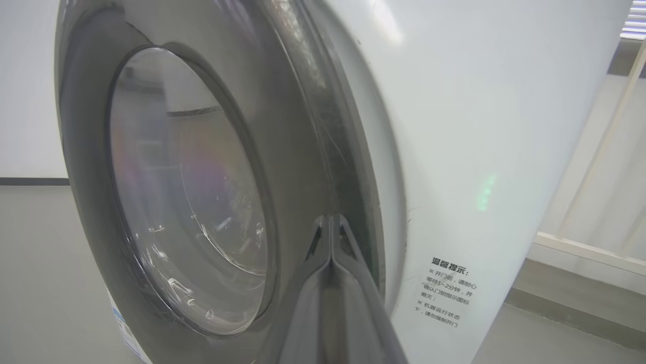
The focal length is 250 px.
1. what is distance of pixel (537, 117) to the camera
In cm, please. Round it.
13 cm.
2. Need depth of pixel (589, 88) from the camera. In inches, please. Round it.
4 in.
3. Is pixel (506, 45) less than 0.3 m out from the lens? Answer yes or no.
Yes.
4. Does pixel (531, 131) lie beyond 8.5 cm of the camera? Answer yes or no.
Yes.
